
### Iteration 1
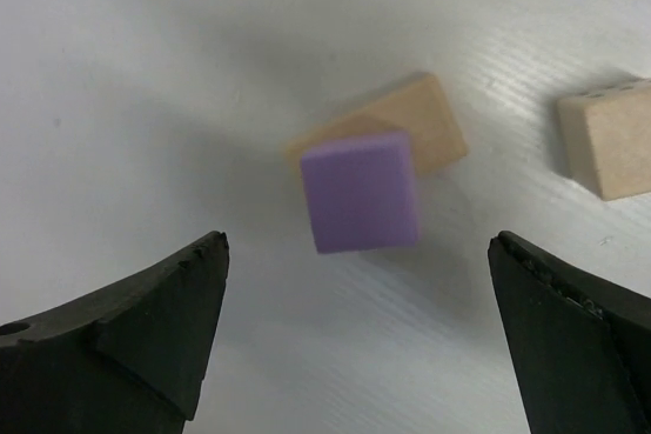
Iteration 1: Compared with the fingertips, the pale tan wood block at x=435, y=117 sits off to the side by 1.0 inches to the right.

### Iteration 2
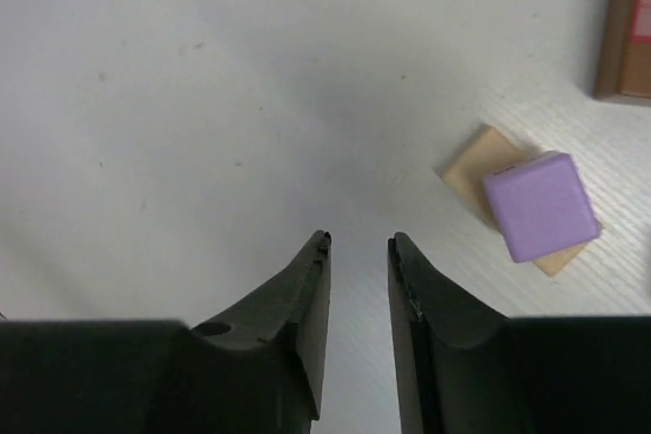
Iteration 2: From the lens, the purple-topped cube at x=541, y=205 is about 6.1 inches away.
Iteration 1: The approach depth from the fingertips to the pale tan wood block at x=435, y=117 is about 1.3 inches.
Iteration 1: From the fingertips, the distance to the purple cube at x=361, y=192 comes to 1.1 inches.
